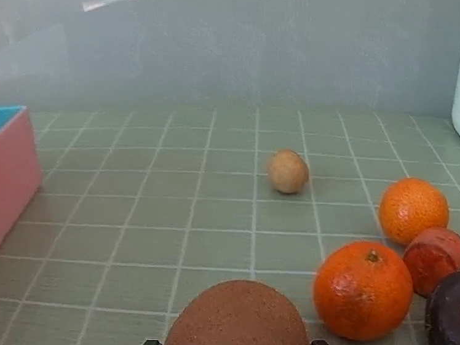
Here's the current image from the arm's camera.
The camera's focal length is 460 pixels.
<question>Compared with the small tan nut near (288,170), does the small red fruit near (435,259) have more room between it and the photo's bottom edge?</question>
<answer>no</answer>
<question>Zoomed in at the top of this image and scrolling down, which of the small tan nut near (288,170) or the orange near (363,292) comes into view first?</question>
<answer>the small tan nut</answer>
<question>If the camera's view of one object were obstructed by the other after lining them up, which would be getting obstructed, the orange near (363,292) or the small tan nut near (288,170)?</question>
<answer>the small tan nut</answer>
<question>Seen by the camera, which item is not farther left, the orange near (363,292) or the small red fruit near (435,259)?</question>
<answer>the small red fruit</answer>
<question>After a 180-degree roll of the camera about its lens axis, is the small red fruit near (435,259) pictured to the right or left of the small tan nut near (288,170)?</question>
<answer>left</answer>
<question>If you removed whichever of the small tan nut near (288,170) or the orange near (363,292) is further left in the image, which would remain?</question>
<answer>the orange</answer>
